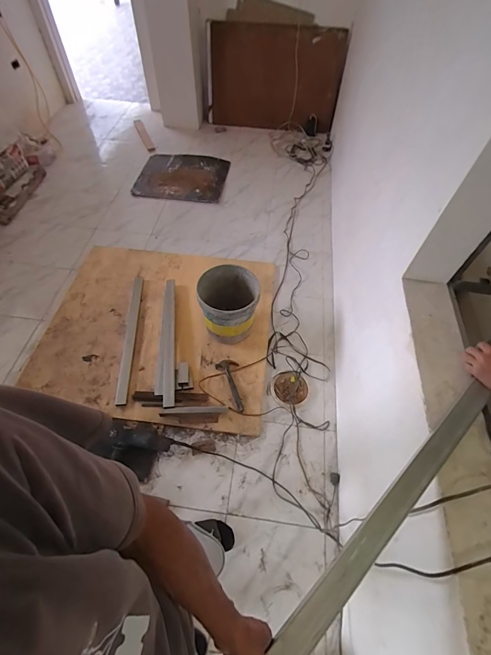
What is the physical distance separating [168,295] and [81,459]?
1.563m

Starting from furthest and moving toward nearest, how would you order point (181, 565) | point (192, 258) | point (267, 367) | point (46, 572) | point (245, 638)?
1. point (192, 258)
2. point (267, 367)
3. point (245, 638)
4. point (181, 565)
5. point (46, 572)

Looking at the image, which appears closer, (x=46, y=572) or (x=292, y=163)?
(x=46, y=572)

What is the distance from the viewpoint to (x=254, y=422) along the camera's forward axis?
144.5 cm

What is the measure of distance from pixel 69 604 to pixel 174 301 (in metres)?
1.605

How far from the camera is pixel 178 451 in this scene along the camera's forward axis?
1.369 meters

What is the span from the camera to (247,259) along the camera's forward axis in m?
1.993

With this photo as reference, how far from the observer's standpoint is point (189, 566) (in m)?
0.404

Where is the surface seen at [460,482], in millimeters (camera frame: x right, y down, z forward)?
(458, 330, 674)

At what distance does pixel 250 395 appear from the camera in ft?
4.943

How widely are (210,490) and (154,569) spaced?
3.333 feet

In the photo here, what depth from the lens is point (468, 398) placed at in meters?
0.736

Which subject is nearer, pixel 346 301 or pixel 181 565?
pixel 181 565

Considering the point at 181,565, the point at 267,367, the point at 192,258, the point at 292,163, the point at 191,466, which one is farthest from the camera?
the point at 292,163

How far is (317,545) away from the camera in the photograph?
119.0 cm

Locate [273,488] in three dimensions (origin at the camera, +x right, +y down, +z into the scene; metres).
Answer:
(0.116, 0.666, 1.312)

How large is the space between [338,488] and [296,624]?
0.853 metres

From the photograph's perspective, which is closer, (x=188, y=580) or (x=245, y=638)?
(x=188, y=580)

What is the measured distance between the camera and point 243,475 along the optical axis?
1341mm

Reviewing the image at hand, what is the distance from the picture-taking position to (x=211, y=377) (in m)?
1.552

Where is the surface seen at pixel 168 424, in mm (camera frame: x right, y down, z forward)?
(-348, 443, 1438)

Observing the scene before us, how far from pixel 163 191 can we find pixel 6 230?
3.687 feet

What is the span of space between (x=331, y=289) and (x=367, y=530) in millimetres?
1454
